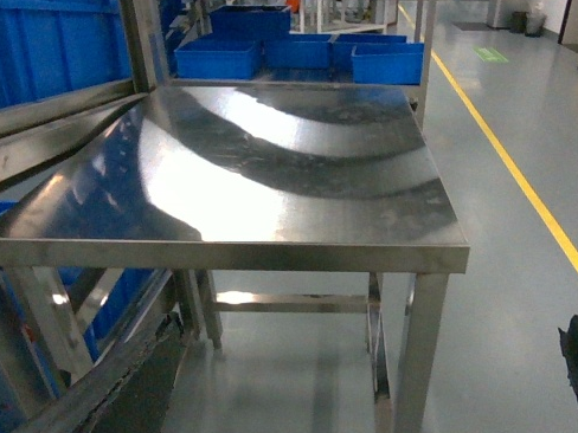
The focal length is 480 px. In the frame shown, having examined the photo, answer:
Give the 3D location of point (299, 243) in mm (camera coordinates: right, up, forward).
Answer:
(11, -29, 518)

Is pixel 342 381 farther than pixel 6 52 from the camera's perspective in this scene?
Yes

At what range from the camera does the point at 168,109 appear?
950 millimetres

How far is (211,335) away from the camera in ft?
4.668

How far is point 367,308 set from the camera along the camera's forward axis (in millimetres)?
1295

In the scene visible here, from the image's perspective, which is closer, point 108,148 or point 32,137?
point 32,137

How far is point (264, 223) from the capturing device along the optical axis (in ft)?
1.832

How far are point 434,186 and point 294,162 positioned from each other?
0.684 ft

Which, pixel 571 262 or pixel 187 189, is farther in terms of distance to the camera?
pixel 571 262

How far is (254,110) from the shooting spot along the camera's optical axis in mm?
938

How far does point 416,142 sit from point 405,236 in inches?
11.76

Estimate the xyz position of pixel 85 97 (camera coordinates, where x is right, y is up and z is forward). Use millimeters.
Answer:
(-365, 215, 887)

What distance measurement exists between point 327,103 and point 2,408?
73.5cm

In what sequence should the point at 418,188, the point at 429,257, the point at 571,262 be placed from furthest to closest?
the point at 571,262
the point at 418,188
the point at 429,257

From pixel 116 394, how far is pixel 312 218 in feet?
1.612

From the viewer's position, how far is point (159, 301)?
4.168 ft

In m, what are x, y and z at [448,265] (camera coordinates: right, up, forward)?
(0.174, -0.054, 0.509)

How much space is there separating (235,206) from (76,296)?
0.275 m

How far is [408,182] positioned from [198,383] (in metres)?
0.965

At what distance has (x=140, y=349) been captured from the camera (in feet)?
0.282

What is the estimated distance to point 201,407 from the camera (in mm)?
1275

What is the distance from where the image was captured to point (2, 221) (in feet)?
1.882

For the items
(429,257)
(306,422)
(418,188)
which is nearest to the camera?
(429,257)
